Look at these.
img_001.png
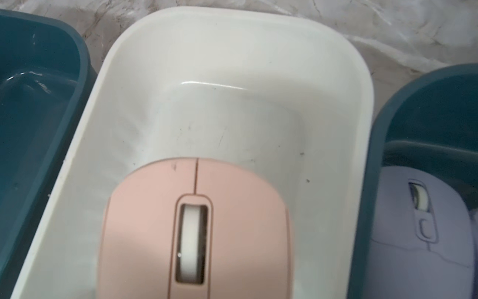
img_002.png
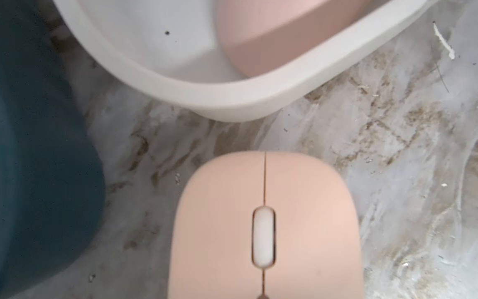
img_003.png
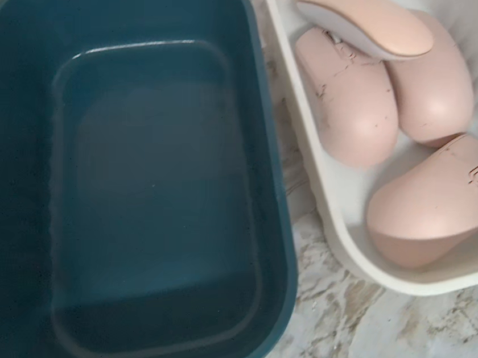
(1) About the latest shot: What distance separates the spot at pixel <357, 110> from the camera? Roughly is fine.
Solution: 253 mm
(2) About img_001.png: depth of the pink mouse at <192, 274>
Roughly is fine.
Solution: 63 mm
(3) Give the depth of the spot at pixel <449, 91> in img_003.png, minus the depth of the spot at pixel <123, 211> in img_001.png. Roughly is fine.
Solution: 196 mm
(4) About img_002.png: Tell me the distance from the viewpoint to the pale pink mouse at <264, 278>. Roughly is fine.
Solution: 66 mm
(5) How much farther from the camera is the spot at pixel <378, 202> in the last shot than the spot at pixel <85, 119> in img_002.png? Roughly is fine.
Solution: 110 mm
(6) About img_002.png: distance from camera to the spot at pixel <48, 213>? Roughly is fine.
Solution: 92 mm
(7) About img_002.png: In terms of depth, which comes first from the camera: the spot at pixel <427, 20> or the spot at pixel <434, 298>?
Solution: The spot at pixel <434, 298>
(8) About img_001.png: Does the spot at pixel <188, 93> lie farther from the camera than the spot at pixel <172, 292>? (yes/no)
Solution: Yes
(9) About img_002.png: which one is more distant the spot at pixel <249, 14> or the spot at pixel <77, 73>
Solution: The spot at pixel <77, 73>
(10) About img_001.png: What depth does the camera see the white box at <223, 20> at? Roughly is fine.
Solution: 168 mm
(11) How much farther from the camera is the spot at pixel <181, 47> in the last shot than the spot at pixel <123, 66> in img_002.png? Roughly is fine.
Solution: 227 mm
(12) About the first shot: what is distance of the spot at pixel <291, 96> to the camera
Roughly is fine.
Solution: 197 mm
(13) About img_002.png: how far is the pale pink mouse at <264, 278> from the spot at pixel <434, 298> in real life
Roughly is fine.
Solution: 106 mm
